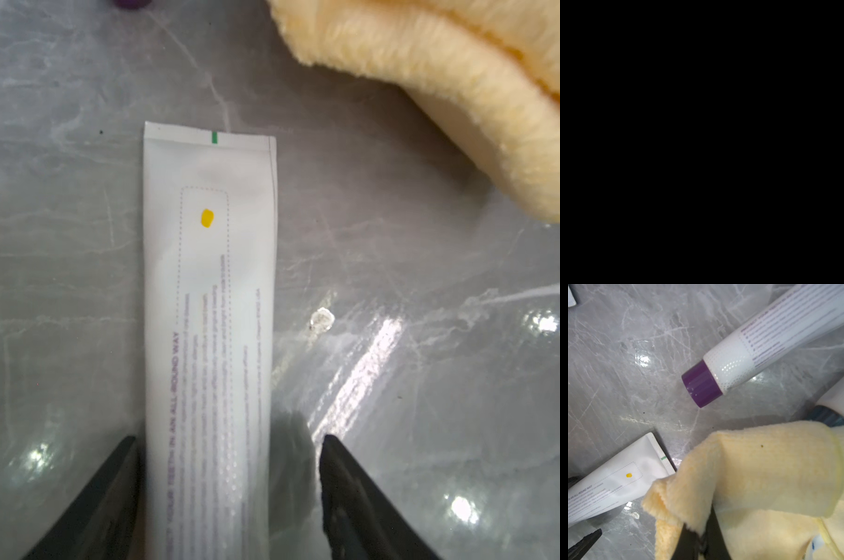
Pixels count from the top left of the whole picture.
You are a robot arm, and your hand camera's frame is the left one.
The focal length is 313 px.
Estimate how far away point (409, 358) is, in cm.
11.2
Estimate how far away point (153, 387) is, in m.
0.10
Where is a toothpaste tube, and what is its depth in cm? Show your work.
Location: (210, 315)
Edges: (144, 340), (272, 340)
Size in the image = 272 - 144 = 128 px
Actual size ≈ 4.2 cm
Depth = focal length * actual size / size in the image = 313 * 4.2 / 128 = 10.3 cm
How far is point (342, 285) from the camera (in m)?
0.12
